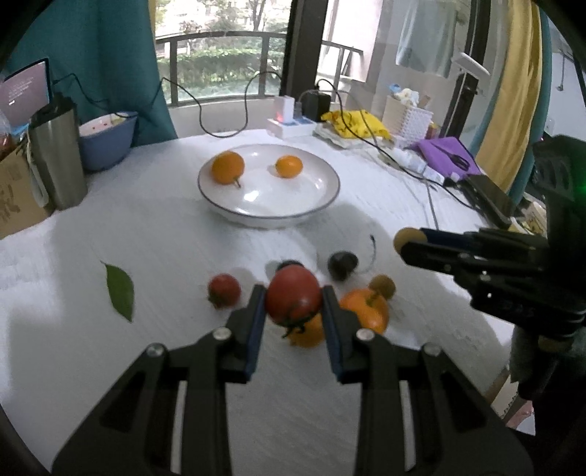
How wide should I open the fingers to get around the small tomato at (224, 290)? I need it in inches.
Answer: 1.0 inches
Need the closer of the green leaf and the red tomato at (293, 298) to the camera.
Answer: The red tomato
